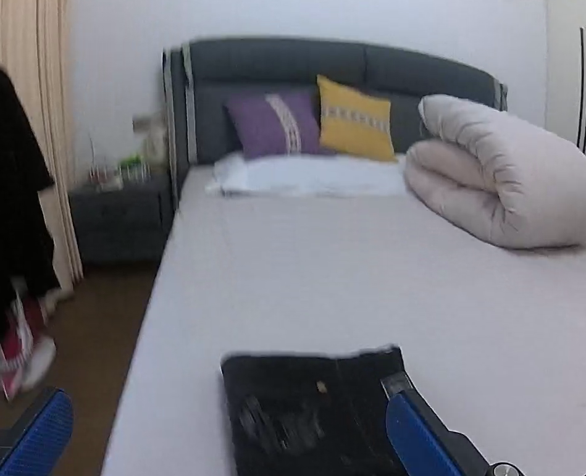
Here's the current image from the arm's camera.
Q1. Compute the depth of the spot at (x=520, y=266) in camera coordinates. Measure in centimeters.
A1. Approximately 124.5 centimeters.

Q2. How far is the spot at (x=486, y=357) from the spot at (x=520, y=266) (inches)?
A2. ~26.9 inches

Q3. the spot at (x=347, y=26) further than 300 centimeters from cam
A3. No

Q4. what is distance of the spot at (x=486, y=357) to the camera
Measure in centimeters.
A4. Somewhere near 73.4 centimeters.

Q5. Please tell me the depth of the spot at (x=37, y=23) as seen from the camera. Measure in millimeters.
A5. Maybe 1449 millimeters.

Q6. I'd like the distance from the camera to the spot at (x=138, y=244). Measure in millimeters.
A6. Looks like 2007 millimeters.

